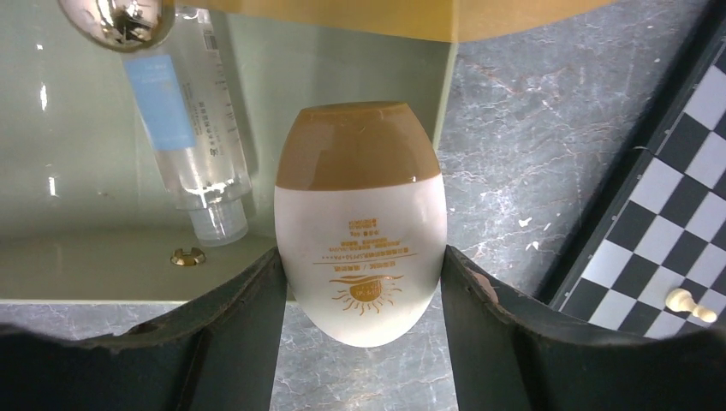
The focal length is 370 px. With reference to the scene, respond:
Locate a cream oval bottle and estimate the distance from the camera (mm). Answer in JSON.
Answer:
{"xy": [360, 205], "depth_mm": 116}

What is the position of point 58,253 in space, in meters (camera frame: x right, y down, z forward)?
(-0.161, 0.025, 0.190)

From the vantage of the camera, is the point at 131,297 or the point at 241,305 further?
the point at 131,297

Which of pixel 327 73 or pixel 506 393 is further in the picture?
pixel 327 73

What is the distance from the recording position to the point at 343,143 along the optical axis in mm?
117

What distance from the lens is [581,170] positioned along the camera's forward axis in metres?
0.290

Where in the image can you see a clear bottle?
[190, 146]

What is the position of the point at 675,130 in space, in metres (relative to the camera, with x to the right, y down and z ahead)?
(0.228, -0.057, 0.273)

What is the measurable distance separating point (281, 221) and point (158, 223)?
14.5 centimetres

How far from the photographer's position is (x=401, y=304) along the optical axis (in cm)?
13.1

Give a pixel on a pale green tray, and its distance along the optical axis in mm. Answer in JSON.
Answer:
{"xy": [94, 257], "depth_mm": 188}

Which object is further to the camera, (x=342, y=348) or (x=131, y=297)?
(x=342, y=348)

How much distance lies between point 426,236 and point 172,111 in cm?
13.4

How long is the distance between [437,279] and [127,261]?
0.510 ft

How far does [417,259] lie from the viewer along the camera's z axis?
0.126 metres

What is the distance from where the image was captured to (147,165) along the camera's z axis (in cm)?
21.9

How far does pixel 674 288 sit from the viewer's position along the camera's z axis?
32.6 cm

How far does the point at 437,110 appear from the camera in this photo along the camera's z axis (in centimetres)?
16.9

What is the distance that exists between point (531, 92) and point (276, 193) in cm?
21.2

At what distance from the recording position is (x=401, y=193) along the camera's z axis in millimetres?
118
